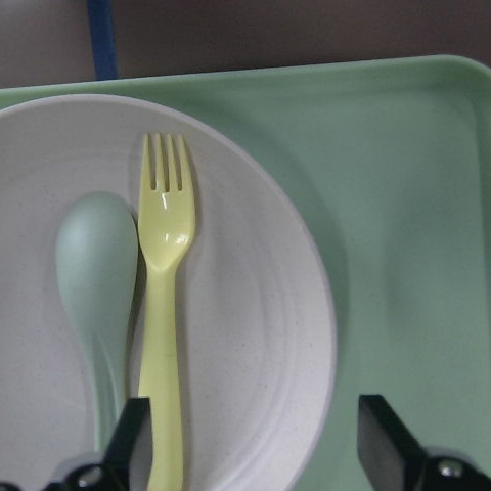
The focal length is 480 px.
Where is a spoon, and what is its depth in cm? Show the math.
Position in the image: (96, 237)
Edge pixels: (97, 191), (97, 450)
Apparent size = 450 - 191 = 259 px
Physical size: about 11.7 cm
Depth = focal length * physical size / apparent size = 480 * 11.7 / 259 = 21.7 cm
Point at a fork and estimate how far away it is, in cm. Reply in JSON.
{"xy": [167, 202], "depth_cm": 20.6}
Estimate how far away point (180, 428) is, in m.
0.208
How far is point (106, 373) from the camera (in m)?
0.211
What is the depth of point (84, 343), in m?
0.206
